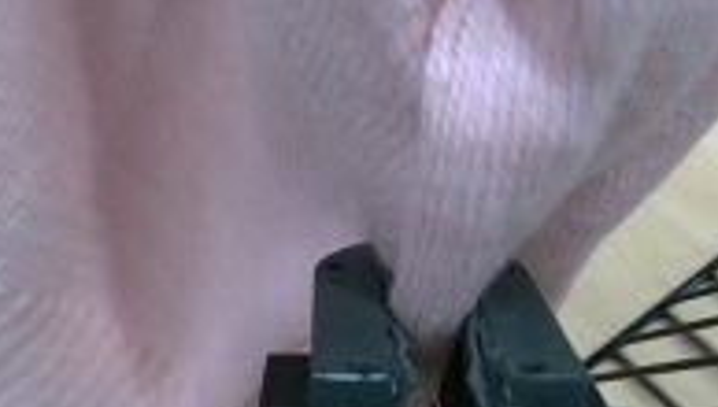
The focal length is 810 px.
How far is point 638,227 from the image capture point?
37.2cm

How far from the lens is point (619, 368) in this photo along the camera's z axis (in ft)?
1.056

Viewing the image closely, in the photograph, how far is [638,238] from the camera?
36.7cm

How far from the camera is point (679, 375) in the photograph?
1.054 ft

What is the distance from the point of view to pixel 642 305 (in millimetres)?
343

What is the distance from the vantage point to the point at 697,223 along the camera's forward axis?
1.223ft

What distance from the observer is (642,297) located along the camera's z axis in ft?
1.133

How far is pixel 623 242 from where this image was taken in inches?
14.38

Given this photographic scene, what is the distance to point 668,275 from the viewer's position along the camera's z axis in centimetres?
35.3
